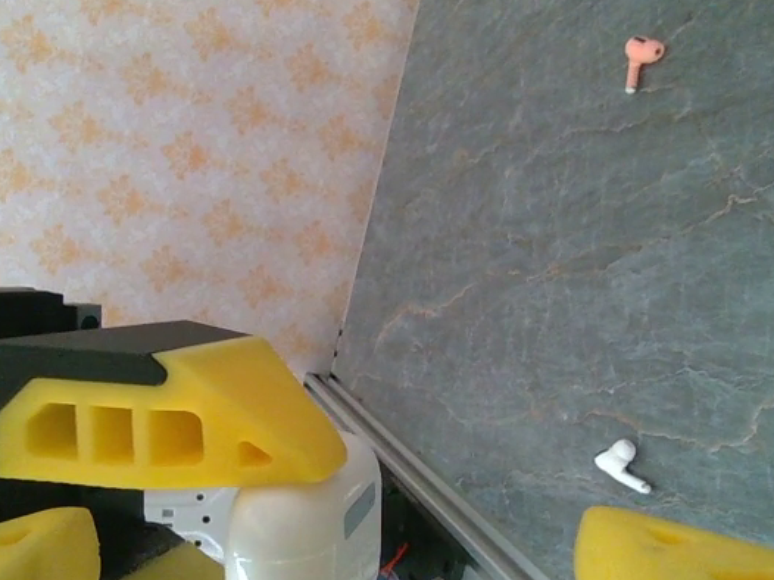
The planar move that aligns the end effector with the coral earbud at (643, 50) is 19 cm to the right and 7 cm up.
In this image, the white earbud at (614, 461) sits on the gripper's right.
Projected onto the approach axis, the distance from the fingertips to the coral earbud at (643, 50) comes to 32 cm.
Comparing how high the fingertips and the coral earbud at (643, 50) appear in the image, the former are lower.
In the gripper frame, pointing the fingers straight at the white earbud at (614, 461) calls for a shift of 16 cm to the right and 14 cm down.
